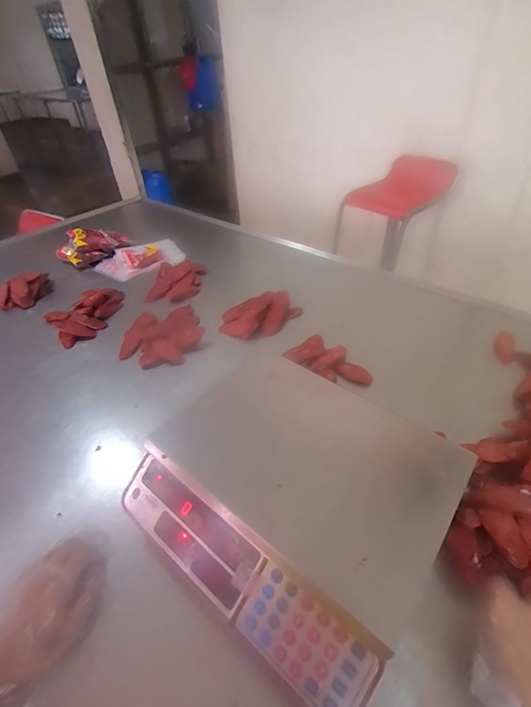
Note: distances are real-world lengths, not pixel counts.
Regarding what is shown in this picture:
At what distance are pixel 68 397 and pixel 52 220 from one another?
47.59 inches

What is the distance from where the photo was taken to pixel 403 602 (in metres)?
0.419

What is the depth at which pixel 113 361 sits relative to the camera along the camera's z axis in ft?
2.572

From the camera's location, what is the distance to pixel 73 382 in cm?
74.0

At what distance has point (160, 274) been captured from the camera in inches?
41.89

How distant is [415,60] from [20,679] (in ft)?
8.336

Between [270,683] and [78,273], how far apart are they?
1156 millimetres

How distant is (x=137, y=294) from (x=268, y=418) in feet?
2.096

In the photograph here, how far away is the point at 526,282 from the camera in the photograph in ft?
6.466

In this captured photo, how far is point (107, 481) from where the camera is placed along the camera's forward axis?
1.829 feet

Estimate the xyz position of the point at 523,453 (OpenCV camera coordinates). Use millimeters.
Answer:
(383, 149, 521)

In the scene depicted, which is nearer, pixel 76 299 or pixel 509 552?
pixel 509 552

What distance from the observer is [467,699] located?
1.161 feet

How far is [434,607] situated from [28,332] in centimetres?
102.3

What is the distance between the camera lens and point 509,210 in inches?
70.30

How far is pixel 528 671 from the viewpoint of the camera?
0.305 metres

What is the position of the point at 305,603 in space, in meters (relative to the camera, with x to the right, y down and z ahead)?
(0.040, 0.250, 0.351)

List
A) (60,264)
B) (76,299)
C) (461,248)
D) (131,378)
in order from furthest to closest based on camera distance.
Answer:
(461,248) > (60,264) > (76,299) > (131,378)

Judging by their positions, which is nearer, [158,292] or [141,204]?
[158,292]

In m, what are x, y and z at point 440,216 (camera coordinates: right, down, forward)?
(0.968, -0.760, 1.937)

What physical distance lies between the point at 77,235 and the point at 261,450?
102.6cm

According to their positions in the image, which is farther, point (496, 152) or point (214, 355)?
point (496, 152)

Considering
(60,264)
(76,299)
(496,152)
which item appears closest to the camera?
(76,299)
